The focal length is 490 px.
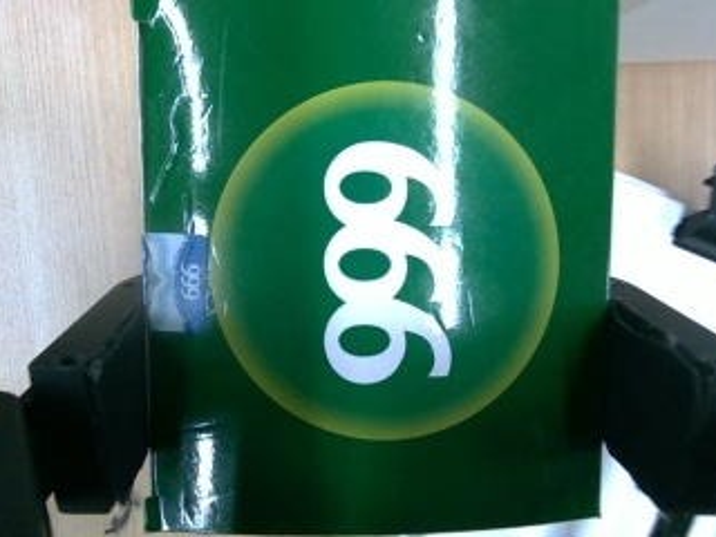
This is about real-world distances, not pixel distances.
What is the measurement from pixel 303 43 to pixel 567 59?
0.115 ft

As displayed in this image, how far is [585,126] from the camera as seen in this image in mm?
67

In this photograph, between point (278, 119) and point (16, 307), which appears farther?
point (16, 307)

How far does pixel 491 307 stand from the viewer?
68 millimetres

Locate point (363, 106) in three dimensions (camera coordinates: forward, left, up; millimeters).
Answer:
(62, -1, 21)

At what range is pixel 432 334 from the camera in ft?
0.219

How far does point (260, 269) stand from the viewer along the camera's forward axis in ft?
0.206

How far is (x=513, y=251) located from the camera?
6.7 cm

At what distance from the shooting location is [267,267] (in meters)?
0.063

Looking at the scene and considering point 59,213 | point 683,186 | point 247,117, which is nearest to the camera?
point 247,117

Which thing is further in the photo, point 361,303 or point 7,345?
point 7,345

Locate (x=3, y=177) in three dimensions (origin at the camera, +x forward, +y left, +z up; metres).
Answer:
(0.183, 0.140, 0.036)

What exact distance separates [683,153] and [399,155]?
22.4cm

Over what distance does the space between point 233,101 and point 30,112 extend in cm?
17.1

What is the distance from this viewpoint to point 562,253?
69 millimetres

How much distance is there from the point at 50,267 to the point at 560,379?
7.68 inches

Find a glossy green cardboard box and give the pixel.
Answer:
(374, 262)

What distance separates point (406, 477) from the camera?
6.9 cm
